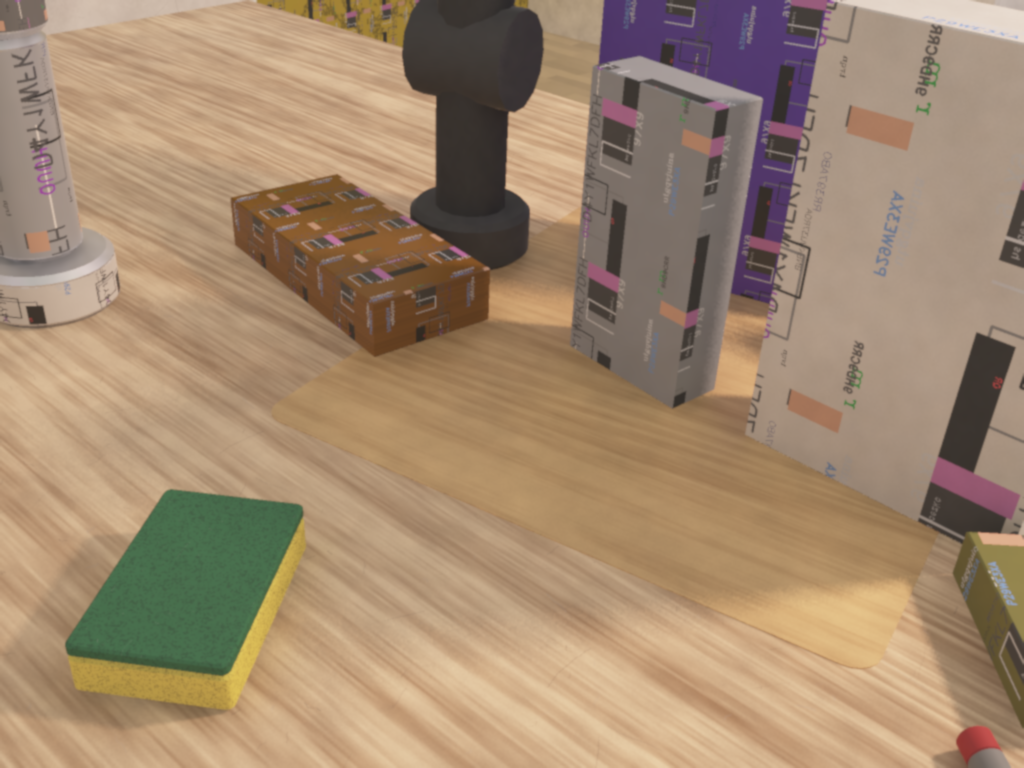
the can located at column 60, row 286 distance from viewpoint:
65 cm.
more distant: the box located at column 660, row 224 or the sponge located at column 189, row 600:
The box.
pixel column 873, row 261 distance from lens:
51 cm.
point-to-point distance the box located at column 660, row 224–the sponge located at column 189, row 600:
31 cm.
